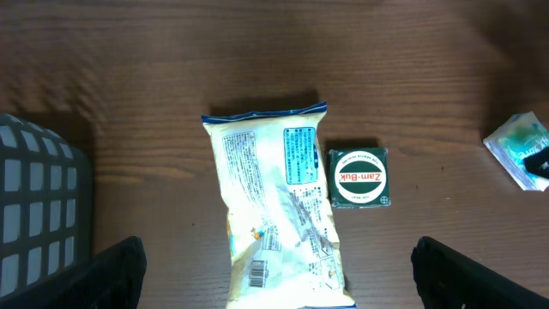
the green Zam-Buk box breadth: 63 mm
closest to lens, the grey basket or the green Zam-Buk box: the grey basket
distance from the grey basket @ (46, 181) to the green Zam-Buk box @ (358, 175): 291 mm
